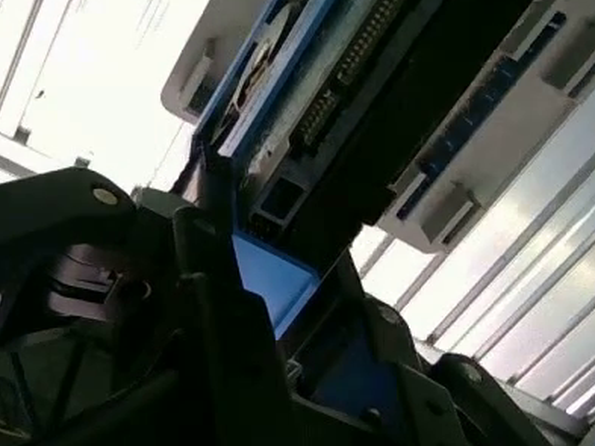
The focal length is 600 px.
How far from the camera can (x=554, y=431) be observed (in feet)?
1.670

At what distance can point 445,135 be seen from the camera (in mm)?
369

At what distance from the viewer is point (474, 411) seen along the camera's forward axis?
0.113 meters

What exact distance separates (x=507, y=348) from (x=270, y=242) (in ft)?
1.274

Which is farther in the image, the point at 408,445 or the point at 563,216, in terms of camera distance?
the point at 563,216

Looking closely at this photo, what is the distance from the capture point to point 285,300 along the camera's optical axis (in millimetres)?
125

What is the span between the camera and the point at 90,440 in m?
0.066

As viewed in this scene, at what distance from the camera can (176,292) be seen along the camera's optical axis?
96mm

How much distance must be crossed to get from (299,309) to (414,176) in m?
0.249

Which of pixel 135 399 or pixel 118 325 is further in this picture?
pixel 118 325

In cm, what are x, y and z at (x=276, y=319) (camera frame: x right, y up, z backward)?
(-0.5, -2.1, -12.7)

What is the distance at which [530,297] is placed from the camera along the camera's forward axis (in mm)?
447

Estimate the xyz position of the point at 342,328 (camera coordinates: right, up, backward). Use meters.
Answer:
(0.009, -0.022, -0.126)

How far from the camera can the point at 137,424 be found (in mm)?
72

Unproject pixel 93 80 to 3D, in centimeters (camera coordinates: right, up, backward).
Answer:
(-12.1, 8.4, -34.7)

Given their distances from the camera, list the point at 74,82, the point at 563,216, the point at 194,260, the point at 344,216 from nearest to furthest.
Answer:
the point at 194,260
the point at 344,216
the point at 74,82
the point at 563,216

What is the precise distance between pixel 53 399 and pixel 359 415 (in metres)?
1.474

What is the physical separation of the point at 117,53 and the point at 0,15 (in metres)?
0.068

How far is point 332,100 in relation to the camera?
4.75 inches

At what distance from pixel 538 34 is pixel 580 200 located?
130 mm

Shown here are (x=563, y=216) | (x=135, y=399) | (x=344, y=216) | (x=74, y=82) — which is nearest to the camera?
(x=135, y=399)

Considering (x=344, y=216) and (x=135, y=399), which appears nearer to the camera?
(x=135, y=399)
